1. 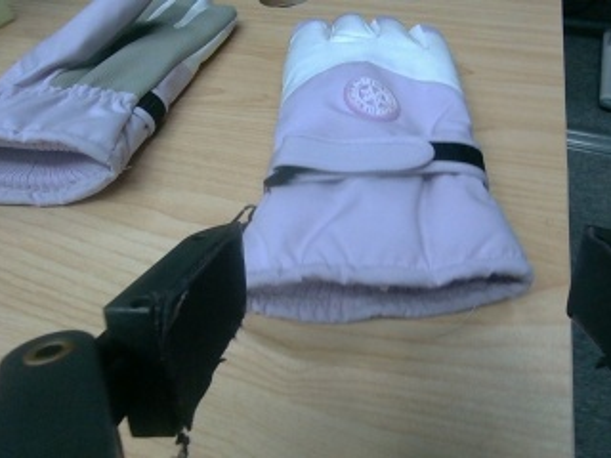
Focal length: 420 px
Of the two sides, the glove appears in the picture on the left.
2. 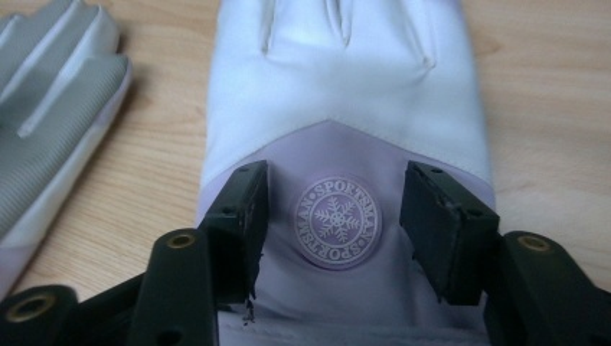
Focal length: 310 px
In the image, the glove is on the left.
